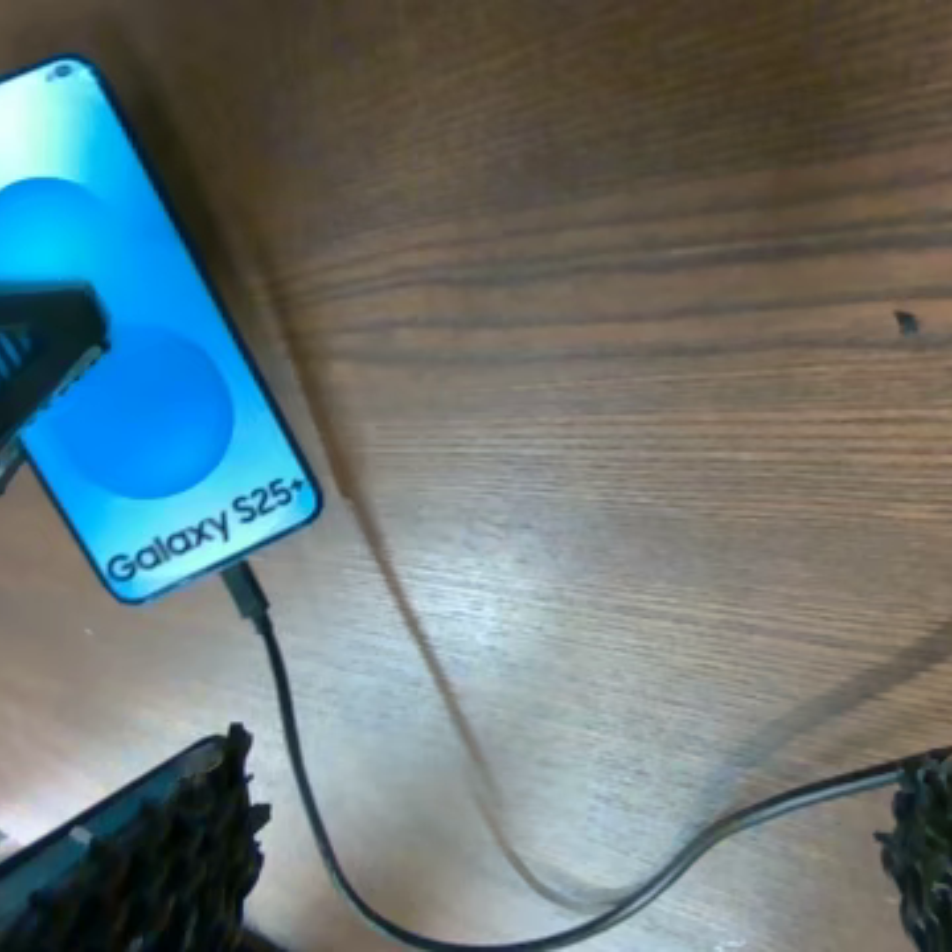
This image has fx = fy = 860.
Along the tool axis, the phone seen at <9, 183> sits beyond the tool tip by 0.20 m.
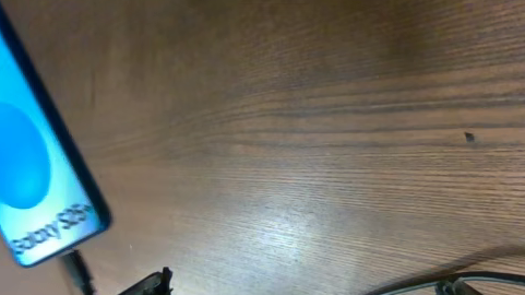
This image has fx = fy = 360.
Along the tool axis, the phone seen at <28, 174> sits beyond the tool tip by 0.09 m.
